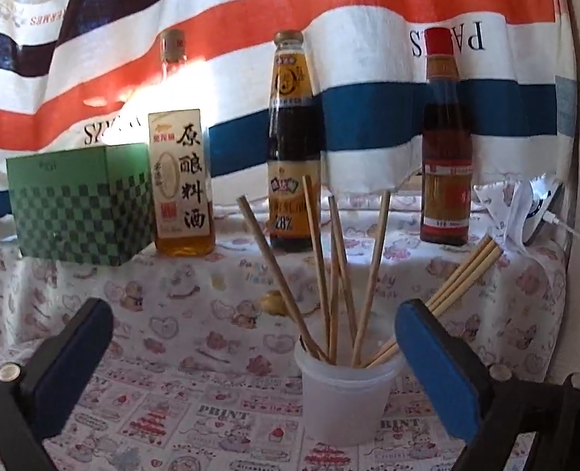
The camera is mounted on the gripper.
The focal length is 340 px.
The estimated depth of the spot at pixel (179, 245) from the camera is 35.2 cm.
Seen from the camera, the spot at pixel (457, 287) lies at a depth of 22.9 cm.
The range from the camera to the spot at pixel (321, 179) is 35.4 cm.
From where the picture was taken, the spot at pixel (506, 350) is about 34.3 cm away.
